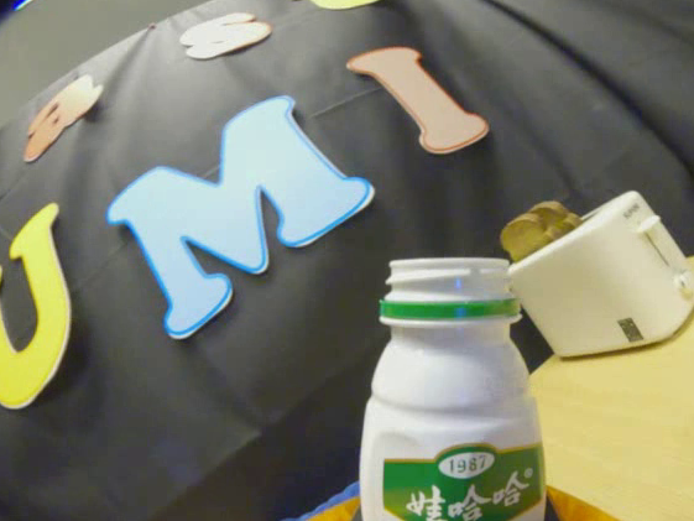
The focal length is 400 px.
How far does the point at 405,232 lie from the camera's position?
632mm

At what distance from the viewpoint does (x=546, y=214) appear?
19.17 inches

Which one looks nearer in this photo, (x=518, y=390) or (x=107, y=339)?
(x=518, y=390)

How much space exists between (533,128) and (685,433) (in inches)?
28.77

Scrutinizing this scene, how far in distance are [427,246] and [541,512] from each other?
55.4cm

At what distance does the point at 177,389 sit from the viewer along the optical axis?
1.776ft

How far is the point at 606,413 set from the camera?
1.030 feet

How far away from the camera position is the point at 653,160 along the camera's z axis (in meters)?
0.624

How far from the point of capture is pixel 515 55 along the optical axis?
2.464 feet

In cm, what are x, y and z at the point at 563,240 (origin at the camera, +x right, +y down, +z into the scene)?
(25.2, -3.4, 41.9)

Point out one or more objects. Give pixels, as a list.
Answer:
- white water bottle (450,468)

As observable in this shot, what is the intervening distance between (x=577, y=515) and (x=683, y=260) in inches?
17.61

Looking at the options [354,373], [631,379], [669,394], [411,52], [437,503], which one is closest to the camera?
[437,503]

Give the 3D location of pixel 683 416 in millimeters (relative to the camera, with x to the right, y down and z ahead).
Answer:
(279, 142, 218)

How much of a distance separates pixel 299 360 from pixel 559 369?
39.4 centimetres

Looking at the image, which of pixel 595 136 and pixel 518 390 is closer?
pixel 518 390

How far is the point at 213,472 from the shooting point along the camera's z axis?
0.502 m

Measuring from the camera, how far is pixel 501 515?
8.1 centimetres
